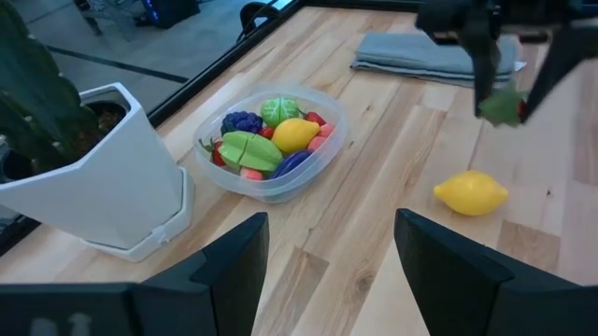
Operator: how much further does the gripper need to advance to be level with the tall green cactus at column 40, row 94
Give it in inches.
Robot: about 5.4 in
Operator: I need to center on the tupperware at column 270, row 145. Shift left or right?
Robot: left
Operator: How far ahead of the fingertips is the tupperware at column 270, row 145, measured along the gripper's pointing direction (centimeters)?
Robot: about 25.0 cm
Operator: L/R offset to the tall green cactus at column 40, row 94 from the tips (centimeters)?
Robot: left: 21.0 cm
